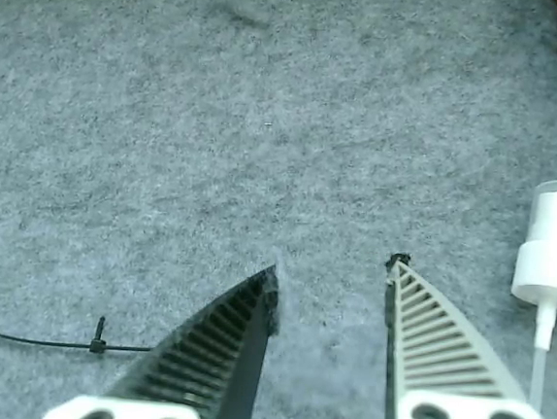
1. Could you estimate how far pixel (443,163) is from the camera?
It's roughly 180 mm from the lens.
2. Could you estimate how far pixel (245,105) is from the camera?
It's roughly 210 mm from the lens.
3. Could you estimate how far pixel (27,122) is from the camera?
It's roughly 229 mm from the lens.
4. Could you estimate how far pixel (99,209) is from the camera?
It's roughly 201 mm from the lens.
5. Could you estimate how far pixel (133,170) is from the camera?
It's roughly 206 mm from the lens.
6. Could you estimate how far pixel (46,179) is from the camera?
It's roughly 213 mm from the lens.
